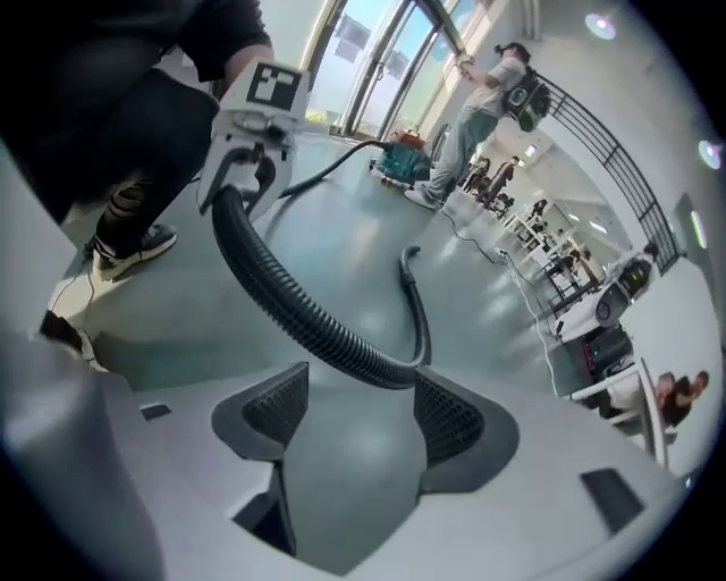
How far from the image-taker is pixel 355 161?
141.2 centimetres

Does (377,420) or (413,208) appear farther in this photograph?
(413,208)

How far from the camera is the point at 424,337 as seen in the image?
1.615 feet

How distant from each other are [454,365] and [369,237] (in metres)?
0.603

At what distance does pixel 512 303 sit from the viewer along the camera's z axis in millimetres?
965

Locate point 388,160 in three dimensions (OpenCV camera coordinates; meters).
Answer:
(0.228, -1.009, 1.197)

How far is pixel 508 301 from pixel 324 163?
1633 millimetres

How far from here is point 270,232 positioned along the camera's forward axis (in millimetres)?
558

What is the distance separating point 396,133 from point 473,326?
143.4cm

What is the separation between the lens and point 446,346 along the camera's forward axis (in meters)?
0.543

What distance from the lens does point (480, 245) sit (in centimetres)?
133.7

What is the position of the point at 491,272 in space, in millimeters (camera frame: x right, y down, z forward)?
(975, -94, 1091)

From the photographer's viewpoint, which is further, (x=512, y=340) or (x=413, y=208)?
(x=413, y=208)

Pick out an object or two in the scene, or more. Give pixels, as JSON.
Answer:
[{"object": "standing person", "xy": [482, 91]}, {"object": "hose", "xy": [296, 318]}]

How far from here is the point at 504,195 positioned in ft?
17.643

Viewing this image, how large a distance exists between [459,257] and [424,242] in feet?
0.956

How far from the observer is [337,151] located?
4.679ft

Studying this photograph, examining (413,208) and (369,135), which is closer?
(413,208)
